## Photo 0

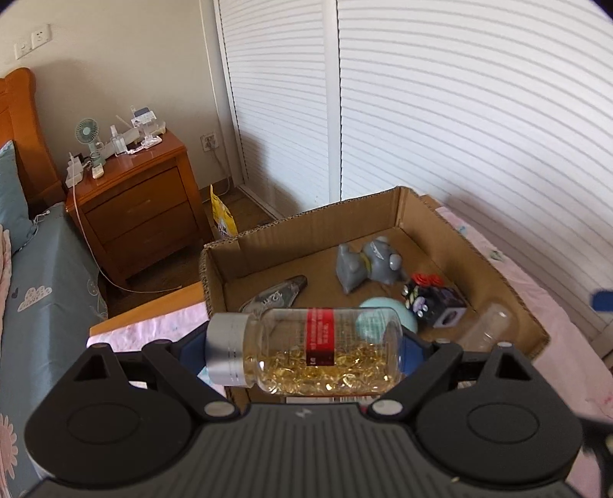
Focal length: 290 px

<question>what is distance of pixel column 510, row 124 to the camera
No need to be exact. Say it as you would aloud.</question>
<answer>three hundred twenty-four millimetres</answer>
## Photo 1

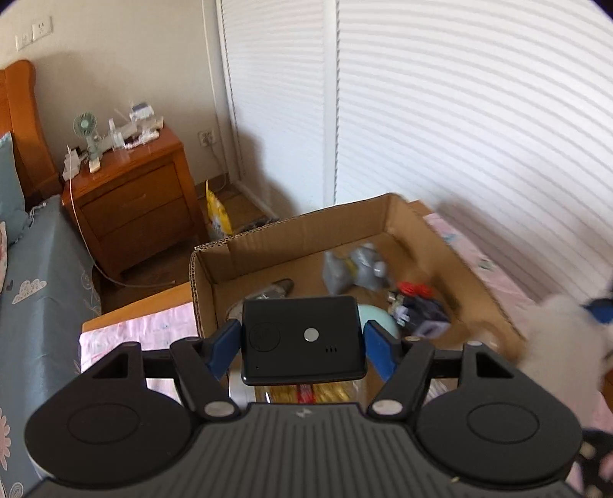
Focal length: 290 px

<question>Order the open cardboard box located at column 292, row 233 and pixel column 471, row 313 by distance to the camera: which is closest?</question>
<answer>pixel column 471, row 313</answer>
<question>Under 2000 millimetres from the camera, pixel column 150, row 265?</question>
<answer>yes</answer>
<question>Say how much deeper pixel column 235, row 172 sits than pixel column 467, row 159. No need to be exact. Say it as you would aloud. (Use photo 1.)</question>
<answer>one thousand sixty-three millimetres</answer>
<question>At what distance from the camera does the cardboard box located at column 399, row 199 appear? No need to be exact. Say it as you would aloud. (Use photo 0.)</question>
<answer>three hundred forty-five millimetres</answer>
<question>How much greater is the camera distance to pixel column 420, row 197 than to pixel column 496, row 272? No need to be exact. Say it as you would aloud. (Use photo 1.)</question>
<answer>two hundred twenty-eight millimetres</answer>
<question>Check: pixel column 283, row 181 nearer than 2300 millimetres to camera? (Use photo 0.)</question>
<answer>yes</answer>
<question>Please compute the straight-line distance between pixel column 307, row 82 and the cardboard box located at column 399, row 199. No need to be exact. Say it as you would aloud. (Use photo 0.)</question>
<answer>five hundred sixty-three millimetres</answer>
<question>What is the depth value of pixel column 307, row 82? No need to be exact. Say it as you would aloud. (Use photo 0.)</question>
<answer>seven hundred two millimetres</answer>
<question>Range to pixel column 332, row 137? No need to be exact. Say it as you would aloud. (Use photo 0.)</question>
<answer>seven hundred twelve millimetres</answer>
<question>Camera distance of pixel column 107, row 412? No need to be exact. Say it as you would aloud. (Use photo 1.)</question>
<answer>forty-nine millimetres</answer>
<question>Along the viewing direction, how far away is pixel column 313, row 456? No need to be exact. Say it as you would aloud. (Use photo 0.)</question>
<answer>forty-four millimetres</answer>
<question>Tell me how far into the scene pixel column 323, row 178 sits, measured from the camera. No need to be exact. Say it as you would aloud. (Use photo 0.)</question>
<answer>eight hundred ninety-six millimetres</answer>
